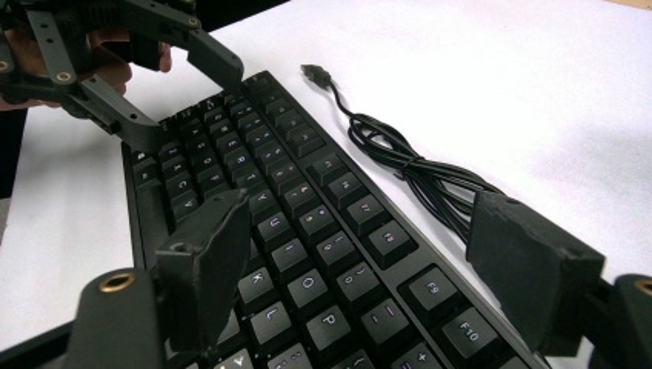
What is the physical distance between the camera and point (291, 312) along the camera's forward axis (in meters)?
0.139

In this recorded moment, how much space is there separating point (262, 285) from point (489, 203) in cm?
9.8

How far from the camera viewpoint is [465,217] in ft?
0.541

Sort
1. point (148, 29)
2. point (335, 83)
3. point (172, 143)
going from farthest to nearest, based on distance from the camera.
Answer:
point (335, 83) → point (172, 143) → point (148, 29)

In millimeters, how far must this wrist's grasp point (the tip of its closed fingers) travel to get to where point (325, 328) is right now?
48

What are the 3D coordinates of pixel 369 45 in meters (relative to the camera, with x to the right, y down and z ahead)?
(0.041, -0.128, 0.304)

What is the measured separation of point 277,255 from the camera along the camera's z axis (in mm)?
151

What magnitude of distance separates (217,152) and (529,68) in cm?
22.5

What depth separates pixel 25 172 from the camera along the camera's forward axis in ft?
0.916

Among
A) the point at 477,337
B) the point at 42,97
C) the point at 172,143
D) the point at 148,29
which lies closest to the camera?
the point at 477,337

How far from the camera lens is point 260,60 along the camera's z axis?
1.070 feet

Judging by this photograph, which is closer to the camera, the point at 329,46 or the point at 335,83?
the point at 335,83

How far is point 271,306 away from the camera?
0.136 meters

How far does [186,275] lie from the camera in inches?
2.53

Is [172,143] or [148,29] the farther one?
[172,143]

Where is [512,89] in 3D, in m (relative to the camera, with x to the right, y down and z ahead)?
(0.127, -0.065, 0.224)

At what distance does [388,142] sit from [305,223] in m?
0.086

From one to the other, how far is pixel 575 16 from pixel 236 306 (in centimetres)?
32.8

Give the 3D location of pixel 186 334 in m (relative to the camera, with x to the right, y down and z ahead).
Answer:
(-0.027, 0.029, 0.066)

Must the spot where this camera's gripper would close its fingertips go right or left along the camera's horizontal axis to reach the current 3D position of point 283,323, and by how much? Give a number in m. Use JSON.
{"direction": "left", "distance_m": 0.025}

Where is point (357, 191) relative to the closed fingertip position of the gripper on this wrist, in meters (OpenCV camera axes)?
(0.007, -0.006, 0.053)

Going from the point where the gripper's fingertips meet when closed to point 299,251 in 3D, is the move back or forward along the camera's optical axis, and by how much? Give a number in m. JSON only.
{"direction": "forward", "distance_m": 0.038}

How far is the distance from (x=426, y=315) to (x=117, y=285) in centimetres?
10.0

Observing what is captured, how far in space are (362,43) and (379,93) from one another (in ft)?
0.272

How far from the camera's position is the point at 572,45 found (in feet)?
0.795

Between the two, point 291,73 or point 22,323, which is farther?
point 291,73

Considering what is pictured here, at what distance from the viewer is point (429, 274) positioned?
0.424ft
